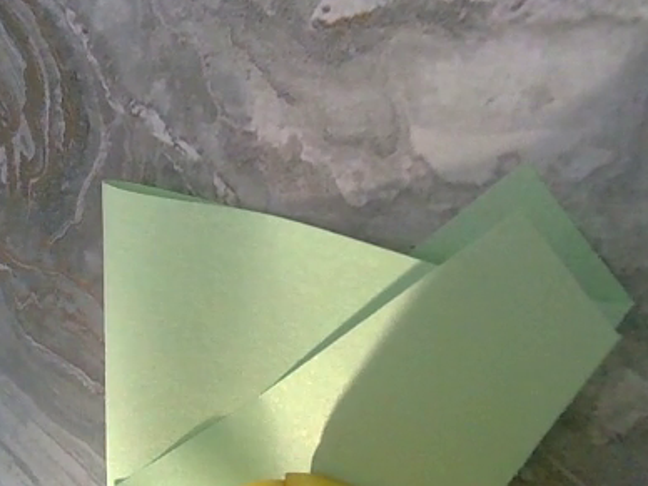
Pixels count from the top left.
camera to the spot at pixel (483,42) distance pls
[inches]
Answer: 3 inches.
In this picture, how far from the camera is the spot at pixel (613,435) (inches)?
Answer: 3 inches.
I need to know if the spot at pixel (513,109) is closer than 5 inches to the camera.
Answer: Yes.
